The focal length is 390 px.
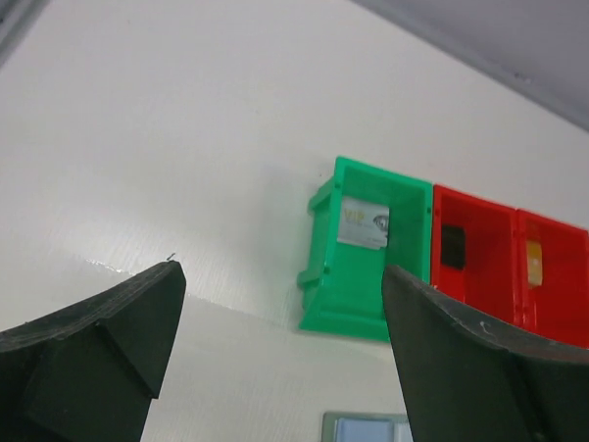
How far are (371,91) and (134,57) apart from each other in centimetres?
31.0

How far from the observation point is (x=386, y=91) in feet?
1.799

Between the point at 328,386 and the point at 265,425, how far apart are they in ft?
0.259

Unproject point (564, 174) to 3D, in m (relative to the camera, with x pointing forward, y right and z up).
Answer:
(0.619, 0.437, 0.075)

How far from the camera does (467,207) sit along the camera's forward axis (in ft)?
1.482

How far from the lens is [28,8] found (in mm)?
435

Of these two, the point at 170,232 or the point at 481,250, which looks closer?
the point at 170,232

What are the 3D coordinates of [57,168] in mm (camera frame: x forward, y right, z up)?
(394, -248, 56)

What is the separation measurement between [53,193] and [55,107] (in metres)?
0.097

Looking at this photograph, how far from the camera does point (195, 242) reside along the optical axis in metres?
0.416

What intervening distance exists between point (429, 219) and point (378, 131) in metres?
0.166

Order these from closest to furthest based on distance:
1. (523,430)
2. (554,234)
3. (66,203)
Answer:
(523,430) → (66,203) → (554,234)

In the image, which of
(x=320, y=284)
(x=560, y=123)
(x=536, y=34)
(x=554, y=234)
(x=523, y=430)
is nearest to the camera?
(x=523, y=430)

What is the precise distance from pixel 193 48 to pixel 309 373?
0.410 metres

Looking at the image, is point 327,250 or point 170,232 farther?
point 170,232

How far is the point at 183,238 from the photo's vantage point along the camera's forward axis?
414 mm

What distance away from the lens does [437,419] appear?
8.9cm

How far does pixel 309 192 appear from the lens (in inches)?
18.57

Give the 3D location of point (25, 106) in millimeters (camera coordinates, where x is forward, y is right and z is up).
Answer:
(399, -285, 122)

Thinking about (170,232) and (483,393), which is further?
(170,232)

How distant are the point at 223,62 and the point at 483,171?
0.397 metres

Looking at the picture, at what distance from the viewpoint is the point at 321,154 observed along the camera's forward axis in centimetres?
49.0

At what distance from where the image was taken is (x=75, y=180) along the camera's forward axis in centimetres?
39.7
